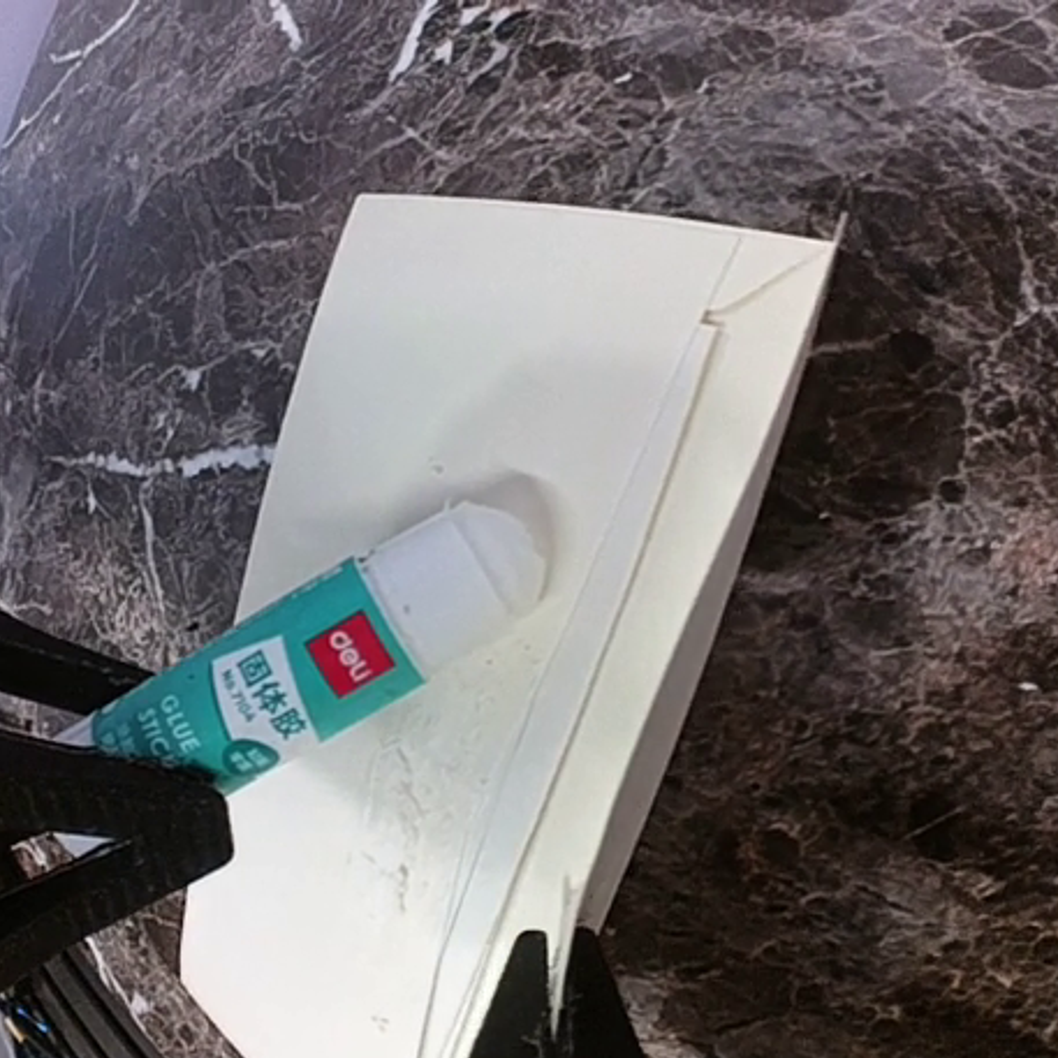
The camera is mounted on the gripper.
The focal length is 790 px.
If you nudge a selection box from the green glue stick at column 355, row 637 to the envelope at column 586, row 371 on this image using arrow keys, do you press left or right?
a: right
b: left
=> a
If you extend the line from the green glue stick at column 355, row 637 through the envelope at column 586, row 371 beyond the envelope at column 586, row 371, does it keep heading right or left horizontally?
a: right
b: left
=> a
